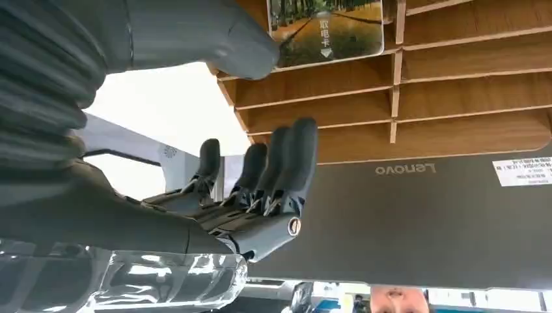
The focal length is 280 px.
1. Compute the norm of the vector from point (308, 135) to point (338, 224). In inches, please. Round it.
approximately 7 in
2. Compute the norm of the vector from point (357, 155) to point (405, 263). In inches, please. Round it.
approximately 5 in
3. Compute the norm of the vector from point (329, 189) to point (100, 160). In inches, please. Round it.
approximately 129 in
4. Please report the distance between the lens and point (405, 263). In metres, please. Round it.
approximately 0.26 m
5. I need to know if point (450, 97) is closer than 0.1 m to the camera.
no
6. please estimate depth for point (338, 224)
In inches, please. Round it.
approximately 12 in
